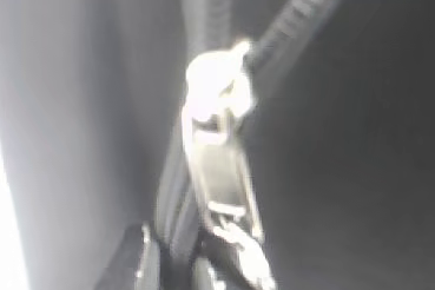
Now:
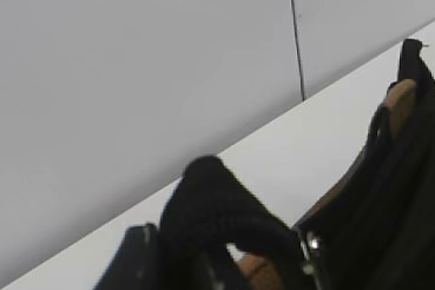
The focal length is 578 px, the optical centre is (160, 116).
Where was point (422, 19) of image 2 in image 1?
out of view
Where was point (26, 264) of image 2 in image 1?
out of view
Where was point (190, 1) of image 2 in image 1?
out of view
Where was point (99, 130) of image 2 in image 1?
out of view
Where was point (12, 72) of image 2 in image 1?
out of view
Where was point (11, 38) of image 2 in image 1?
out of view
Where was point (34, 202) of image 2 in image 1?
out of view
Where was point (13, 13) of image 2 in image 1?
out of view
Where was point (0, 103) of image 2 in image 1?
out of view
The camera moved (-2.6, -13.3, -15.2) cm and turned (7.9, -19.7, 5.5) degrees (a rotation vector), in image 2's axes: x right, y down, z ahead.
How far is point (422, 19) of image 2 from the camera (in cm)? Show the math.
Match in image 1: out of view, so can't triangulate
Depth by eye ~ 69.4 cm
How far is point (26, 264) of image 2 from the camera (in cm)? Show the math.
Match in image 1: out of view, so can't triangulate
Depth by eye ~ 51.4 cm
